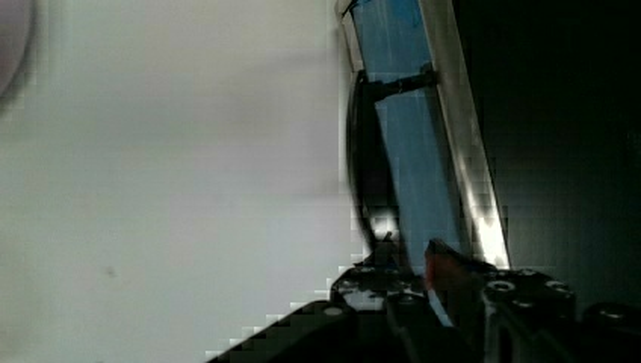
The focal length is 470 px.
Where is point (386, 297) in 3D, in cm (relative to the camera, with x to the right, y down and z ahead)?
(1.4, 2.9, 11.4)

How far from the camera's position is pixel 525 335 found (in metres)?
0.104

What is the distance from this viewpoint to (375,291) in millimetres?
121

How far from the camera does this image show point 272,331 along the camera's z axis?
96mm

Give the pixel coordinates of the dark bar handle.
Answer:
(366, 174)

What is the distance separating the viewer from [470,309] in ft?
0.443

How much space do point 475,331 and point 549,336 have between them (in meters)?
0.039

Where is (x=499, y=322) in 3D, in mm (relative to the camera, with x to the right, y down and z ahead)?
(43, 37, 118)

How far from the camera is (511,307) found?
0.369ft

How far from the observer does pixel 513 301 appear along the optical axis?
0.114 metres

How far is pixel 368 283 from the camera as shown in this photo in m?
0.127

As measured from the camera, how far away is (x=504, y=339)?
0.116m
